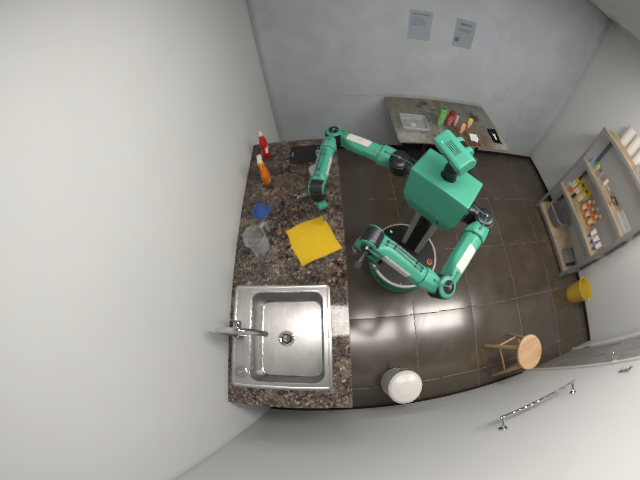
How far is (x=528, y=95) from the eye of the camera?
70.41 inches

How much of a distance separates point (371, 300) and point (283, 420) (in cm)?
122.7

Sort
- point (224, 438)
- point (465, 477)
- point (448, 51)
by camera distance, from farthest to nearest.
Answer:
point (448, 51) → point (224, 438) → point (465, 477)

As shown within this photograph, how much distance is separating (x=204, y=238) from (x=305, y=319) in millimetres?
708

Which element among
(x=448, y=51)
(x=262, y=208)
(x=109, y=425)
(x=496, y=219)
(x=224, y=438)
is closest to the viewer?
(x=109, y=425)

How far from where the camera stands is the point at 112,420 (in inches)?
13.39

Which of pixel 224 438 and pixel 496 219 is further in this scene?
pixel 496 219

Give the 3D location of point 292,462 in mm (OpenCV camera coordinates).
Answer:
(-116, 940, 744)

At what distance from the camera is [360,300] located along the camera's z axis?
209.6cm

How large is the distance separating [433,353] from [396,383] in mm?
601

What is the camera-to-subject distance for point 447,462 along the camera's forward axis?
580 millimetres

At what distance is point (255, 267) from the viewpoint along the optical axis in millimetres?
1316

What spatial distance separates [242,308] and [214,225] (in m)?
0.452

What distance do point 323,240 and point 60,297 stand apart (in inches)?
47.17

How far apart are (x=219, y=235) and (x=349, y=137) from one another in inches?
33.07

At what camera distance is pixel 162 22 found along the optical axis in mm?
511

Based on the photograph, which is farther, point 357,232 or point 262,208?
point 357,232

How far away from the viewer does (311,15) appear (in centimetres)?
140.6

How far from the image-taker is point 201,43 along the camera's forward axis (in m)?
0.812

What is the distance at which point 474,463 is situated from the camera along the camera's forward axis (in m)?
0.506

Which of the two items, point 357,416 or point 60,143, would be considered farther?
point 357,416

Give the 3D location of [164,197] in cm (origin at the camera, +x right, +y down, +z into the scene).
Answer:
(-52.7, -14.4, 71.7)

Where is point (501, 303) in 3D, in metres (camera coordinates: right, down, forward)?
(1.803, 0.631, 1.945)
